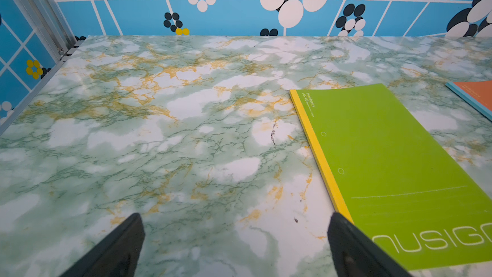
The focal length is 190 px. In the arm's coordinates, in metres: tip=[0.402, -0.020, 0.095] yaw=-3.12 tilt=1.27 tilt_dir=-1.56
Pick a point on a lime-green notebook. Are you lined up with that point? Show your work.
Lime-green notebook: at (401, 188)
Where the gripper would land if it went straight down: (226, 262)
Error right in the picture ≈ 0.181 m
Error up in the picture ≈ 0.060 m
Picture right, in the arm's axes = (cos(yaw), sin(yaw)) = (cos(-3.12), sin(-3.12)) = (-1.000, -0.022)
Picture up, in the arm's axes = (-sin(yaw), cos(yaw)) = (0.022, -1.000)
Move = error right · picture right + error up · picture up = 0.181 · (-1.000, -0.022) + 0.060 · (0.022, -1.000) = (-0.180, -0.064) m
New position = tip + move = (0.402, -0.020) + (-0.180, -0.064) = (0.222, -0.084) m
Distance to move = √((-0.180)² + (-0.064)²) = 0.191 m
Lined up (within 0.02 m)? 0.191 ≥ 0.02, so no
